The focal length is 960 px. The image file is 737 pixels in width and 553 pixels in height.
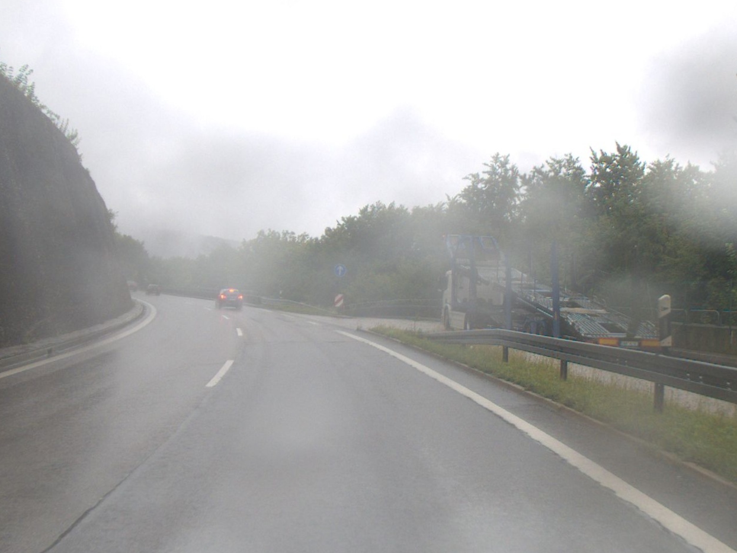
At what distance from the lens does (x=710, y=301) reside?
3354 cm

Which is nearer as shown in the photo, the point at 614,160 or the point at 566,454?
the point at 566,454

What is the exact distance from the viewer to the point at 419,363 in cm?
2092

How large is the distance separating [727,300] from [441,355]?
14358mm

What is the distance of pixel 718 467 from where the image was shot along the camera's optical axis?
7.95 m

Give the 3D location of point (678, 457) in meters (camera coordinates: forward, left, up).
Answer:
(8.53, -2.77, -1.54)

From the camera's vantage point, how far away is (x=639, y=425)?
9.99 metres

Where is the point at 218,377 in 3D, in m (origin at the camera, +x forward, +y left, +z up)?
(17.54, 2.74, -1.76)

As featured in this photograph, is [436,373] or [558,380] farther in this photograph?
[436,373]

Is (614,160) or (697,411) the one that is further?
(614,160)

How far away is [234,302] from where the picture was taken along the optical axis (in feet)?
233

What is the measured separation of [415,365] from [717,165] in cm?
3787

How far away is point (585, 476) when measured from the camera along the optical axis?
26.0 ft

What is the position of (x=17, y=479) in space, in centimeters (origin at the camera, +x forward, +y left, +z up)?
(786, 289, -160)

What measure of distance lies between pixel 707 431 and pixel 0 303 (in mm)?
18737

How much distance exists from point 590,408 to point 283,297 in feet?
210

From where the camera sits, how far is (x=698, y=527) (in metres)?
6.20

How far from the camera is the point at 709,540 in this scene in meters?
6.00

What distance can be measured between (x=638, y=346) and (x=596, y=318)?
136 cm

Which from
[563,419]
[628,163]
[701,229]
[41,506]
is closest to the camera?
[41,506]

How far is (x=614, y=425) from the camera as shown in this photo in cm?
1038

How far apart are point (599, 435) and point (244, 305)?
61875 millimetres

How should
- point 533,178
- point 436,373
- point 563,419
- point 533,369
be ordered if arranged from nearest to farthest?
1. point 563,419
2. point 533,369
3. point 436,373
4. point 533,178
